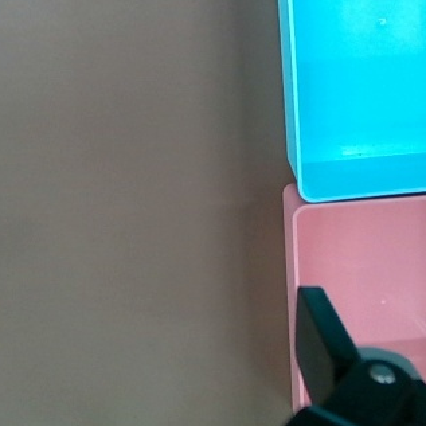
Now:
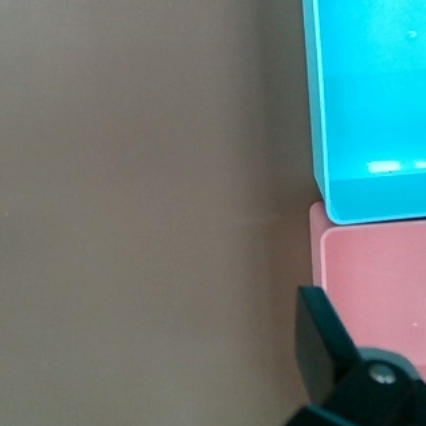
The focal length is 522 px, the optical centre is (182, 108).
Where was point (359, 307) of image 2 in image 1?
[330, 285]
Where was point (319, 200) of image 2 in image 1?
[292, 181]
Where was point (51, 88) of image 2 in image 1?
[30, 70]
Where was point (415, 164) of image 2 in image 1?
[385, 147]
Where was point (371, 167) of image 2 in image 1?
[342, 149]
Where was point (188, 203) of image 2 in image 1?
[165, 185]
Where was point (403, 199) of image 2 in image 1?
[372, 179]
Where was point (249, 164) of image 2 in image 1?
[224, 147]
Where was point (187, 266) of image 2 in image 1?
[164, 247]
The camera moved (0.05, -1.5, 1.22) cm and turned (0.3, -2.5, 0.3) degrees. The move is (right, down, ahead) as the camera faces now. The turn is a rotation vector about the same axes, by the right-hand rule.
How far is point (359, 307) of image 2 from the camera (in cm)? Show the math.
In image 1: (330, 285)
Lens distortion: small
With the camera's turn undone = (330, 285) rotated by (-0.3, 2.5, -0.3) degrees = (356, 290)
Shift in y = 290 - 307 = -17 px
Pixels from centre = 290 - 108 = 182 px
Depth = (focal length * move down - pixels from centre * move ahead) / shift = (522 * (-1.5) - 182 * 1.22) / (-17) = (-783 - 222.04) / (-17) = -1005.04 / (-17) = 59.1 cm
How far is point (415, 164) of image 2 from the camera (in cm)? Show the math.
In image 1: (385, 147)
Lens distortion: small
With the camera's turn undone = (385, 147) rotated by (-0.3, 2.5, -0.3) degrees = (412, 149)
Shift in y = 149 - 164 = -15 px
Pixels from centre = 149 - 108 = 41 px
Depth = (focal length * move down - pixels from centre * move ahead) / shift = (522 * (-1.5) - 41 * 1.22) / (-15) = (-783 - 50.02) / (-15) = -833.02 / (-15) = 55.5 cm
